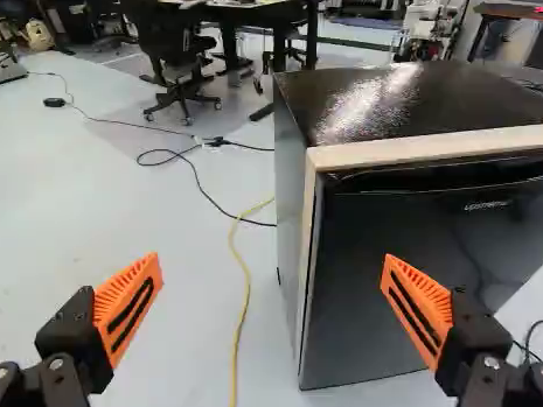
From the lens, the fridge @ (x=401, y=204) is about 36 cm away.
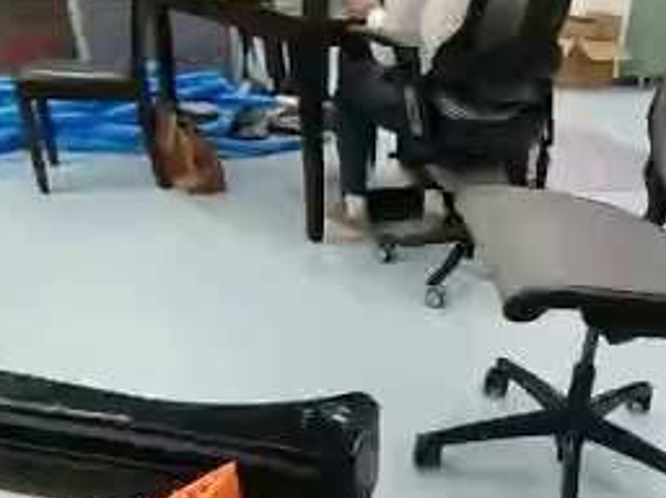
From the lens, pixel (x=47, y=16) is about 378 cm away.
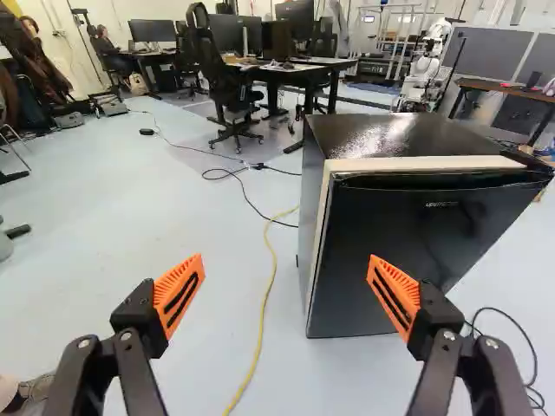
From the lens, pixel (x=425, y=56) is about 224 cm away.
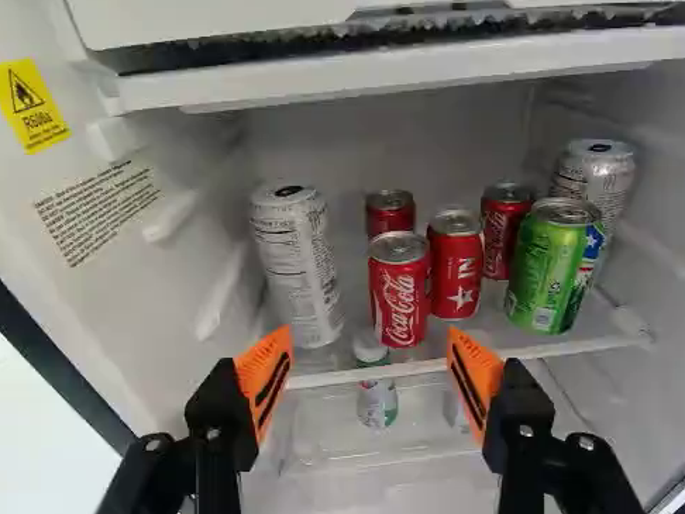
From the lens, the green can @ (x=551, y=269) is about 27 cm away.
